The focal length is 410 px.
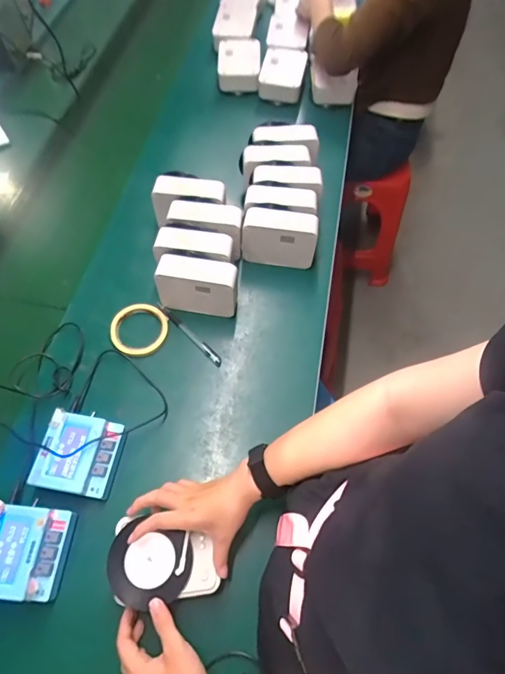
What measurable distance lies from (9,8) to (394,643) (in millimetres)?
1400

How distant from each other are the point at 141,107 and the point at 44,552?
93.3cm

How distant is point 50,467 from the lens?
1.793 ft

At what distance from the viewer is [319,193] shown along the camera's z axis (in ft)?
2.348

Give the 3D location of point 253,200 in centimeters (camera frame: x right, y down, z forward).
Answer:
(0.2, -23.6, 71.0)

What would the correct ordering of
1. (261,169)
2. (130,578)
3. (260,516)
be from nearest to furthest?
1. (130,578)
2. (260,516)
3. (261,169)

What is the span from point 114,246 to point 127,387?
262 millimetres

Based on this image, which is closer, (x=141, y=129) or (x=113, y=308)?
(x=113, y=308)

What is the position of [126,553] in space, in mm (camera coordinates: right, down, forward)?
(-154, 264, 500)

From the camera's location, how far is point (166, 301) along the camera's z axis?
27.33 inches

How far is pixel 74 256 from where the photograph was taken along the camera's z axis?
77.9cm

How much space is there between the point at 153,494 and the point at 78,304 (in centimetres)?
36.6

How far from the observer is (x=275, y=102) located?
38.27 inches

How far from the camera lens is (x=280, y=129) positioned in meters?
0.765

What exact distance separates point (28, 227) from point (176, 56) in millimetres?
617

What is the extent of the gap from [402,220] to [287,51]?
76.8 cm

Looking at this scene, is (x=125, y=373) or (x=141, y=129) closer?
(x=125, y=373)

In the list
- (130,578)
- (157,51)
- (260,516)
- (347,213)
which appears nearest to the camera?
(130,578)

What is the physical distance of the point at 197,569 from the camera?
49.6 centimetres

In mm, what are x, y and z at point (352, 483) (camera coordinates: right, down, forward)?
(90, 131, 368)

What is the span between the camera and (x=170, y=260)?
638mm

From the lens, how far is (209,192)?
70.5cm

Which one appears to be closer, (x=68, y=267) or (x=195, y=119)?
(x=68, y=267)
